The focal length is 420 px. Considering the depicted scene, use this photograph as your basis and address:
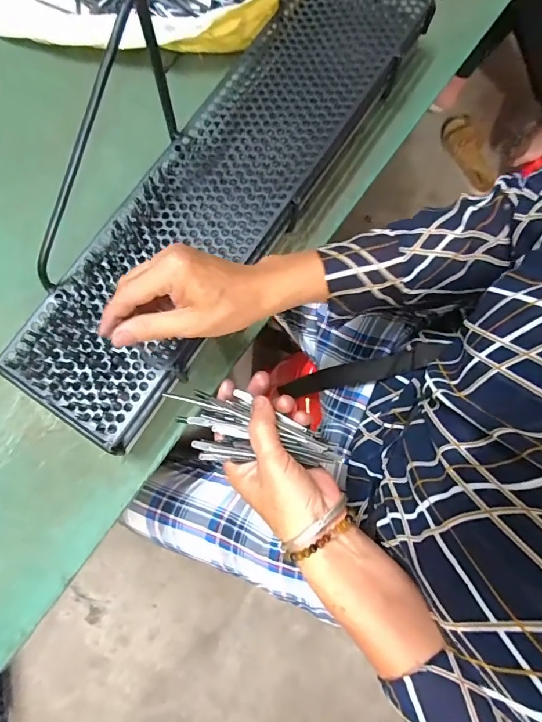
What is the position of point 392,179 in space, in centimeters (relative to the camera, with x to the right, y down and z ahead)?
(38.1, -57.6, 134.6)

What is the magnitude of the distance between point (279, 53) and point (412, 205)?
996 millimetres

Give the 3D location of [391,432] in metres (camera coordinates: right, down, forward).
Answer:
(0.113, 0.067, 0.403)

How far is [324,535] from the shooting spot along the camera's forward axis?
11.42 inches

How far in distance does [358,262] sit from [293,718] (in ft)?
3.514

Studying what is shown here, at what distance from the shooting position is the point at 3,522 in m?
0.411

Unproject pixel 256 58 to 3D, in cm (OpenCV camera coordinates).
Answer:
(-1.8, -33.9, 46.6)

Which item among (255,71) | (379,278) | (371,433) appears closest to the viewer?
(379,278)

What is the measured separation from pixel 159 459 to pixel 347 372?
22.4 centimetres

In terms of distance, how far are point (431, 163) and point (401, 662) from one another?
141.2cm

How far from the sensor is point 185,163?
1.425ft

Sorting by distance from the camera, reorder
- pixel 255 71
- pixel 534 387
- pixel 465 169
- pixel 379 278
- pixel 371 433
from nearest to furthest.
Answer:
1. pixel 534 387
2. pixel 379 278
3. pixel 371 433
4. pixel 255 71
5. pixel 465 169

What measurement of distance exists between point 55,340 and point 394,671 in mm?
373

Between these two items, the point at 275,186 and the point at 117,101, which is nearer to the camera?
the point at 275,186

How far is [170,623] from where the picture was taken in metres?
0.945

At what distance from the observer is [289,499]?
11.56 inches

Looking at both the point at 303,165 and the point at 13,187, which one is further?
the point at 13,187

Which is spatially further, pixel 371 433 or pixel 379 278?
pixel 371 433

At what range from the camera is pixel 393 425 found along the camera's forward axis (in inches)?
15.66

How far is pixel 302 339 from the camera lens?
1.857 feet

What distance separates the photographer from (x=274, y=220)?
422 mm

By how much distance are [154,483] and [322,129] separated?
18.02 inches

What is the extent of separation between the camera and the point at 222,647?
3.147 feet
